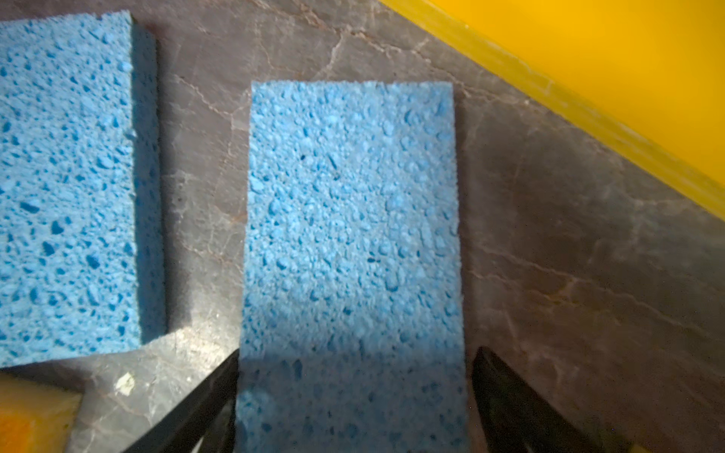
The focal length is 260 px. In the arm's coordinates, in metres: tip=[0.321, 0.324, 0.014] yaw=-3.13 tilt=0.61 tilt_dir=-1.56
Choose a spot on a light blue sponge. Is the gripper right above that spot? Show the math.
Light blue sponge: at (353, 362)
Spot straight below the gripper: (355, 365)
Gap right in the picture ≈ -0.001 m
Gap up in the picture ≈ 0.005 m
Picture right, in the arm's axes = (cos(yaw), sin(yaw)) = (cos(-3.13), sin(-3.13)) = (-1.000, -0.012)
Picture up, in the arm's axes = (-sin(yaw), cos(yaw)) = (0.012, -1.000)
Move = gap right × picture right + gap up × picture up = -0.001 × (-1.000, -0.012) + 0.005 × (0.012, -1.000) = (0.001, -0.005) m
Target = tip + move = (0.321, 0.324) + (0.001, -0.005) = (0.322, 0.319) m
Length of the move = √(0.001² + (-0.005)²) = 0.005 m
Lined up (within 0.02 m)? 0.005 < 0.02, so yes
